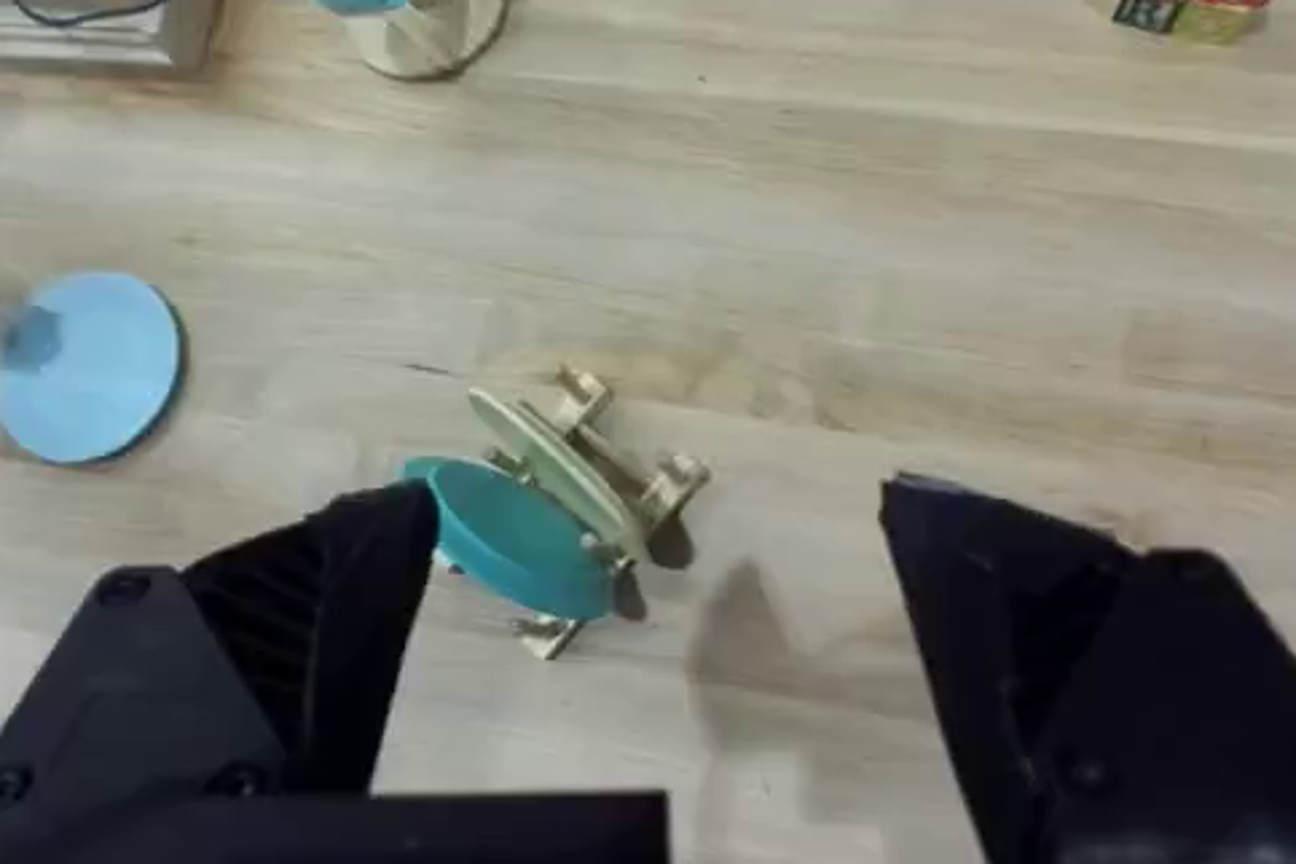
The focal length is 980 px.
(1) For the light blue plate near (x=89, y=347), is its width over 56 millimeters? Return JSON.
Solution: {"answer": true}
